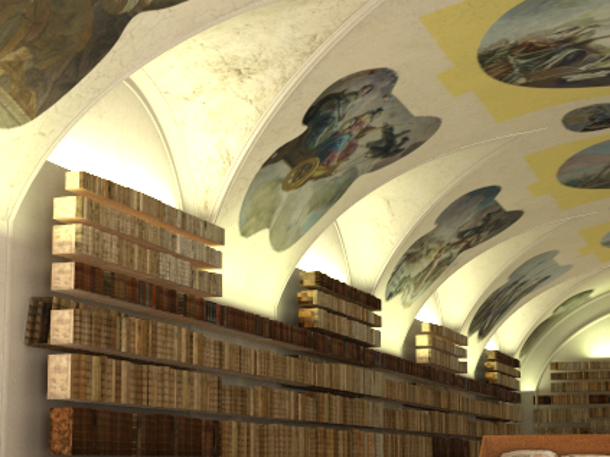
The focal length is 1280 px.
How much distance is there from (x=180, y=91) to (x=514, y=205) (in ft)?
38.1

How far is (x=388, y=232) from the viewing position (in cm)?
2407

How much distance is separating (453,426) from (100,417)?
57.1 ft

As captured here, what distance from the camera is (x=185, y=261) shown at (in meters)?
15.7

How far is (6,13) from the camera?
11.4 m

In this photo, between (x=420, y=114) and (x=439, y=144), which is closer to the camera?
(x=420, y=114)

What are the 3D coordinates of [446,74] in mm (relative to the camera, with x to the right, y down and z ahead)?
(1982, -2165, 18075)

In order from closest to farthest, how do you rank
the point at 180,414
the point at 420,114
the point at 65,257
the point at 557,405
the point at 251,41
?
the point at 65,257 → the point at 251,41 → the point at 180,414 → the point at 420,114 → the point at 557,405

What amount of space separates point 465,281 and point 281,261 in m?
12.2

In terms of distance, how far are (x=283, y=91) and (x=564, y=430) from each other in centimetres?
2580

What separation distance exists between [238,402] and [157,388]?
249cm

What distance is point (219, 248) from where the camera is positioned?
17.8m

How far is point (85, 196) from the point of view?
541 inches

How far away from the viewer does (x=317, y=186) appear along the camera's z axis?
19.3 m

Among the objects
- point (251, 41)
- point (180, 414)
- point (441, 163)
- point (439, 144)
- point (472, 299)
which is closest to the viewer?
point (251, 41)

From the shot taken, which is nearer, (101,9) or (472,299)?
(101,9)

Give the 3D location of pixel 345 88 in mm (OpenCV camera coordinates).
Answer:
(535, -1863, 17110)

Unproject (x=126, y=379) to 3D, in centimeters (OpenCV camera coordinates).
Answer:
(-197, 167, 1398)

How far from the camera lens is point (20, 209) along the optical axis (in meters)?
13.4

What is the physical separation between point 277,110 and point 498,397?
20456 millimetres

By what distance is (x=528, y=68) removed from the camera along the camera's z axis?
18659 millimetres

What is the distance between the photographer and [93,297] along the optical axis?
13858mm

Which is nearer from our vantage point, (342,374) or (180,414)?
(180,414)
